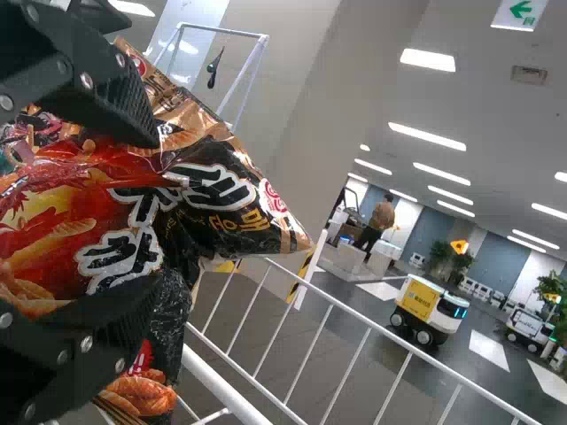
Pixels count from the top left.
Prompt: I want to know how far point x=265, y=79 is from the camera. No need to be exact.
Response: around 5 feet

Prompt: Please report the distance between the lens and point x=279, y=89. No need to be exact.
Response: around 5 feet

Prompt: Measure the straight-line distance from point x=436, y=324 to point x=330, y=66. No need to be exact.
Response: around 11 feet

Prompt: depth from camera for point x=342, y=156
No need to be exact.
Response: around 6 feet

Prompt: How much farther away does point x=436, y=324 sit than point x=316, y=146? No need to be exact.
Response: around 7 feet

